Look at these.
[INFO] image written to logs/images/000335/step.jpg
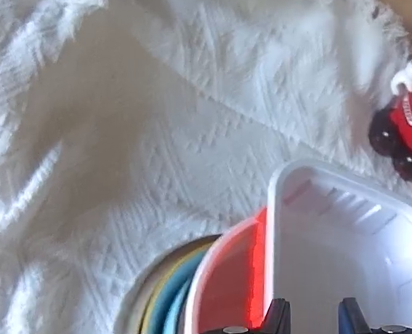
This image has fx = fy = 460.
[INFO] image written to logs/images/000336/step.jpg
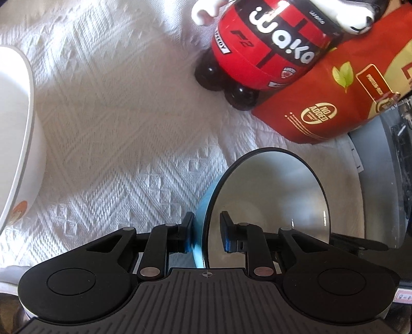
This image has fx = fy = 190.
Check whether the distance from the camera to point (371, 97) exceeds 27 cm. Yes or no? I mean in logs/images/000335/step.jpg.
yes
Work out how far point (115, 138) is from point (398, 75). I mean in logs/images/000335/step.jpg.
Point (115, 138) and point (398, 75) sit about 30.8 cm from each other.
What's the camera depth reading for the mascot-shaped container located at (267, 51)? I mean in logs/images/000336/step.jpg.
The mascot-shaped container located at (267, 51) lies at roughly 13.1 cm from the camera.
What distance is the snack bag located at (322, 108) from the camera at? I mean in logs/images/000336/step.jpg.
The camera's distance to the snack bag located at (322, 108) comes out to 18.2 cm.
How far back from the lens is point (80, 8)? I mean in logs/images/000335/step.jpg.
The depth of point (80, 8) is 34.0 cm.
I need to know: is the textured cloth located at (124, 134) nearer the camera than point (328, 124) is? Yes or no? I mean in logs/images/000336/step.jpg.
yes
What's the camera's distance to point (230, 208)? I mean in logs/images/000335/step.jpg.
The estimated depth of point (230, 208) from the camera is 39.6 cm.
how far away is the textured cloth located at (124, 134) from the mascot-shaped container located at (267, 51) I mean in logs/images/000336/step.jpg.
The textured cloth located at (124, 134) lies at a distance from the mascot-shaped container located at (267, 51) of about 14.5 cm.
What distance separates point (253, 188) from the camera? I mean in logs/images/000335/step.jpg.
The distance between the lens and point (253, 188) is 41.6 cm.
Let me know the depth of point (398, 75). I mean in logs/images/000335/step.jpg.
Relative to the camera, point (398, 75) sits at a depth of 46.7 cm.
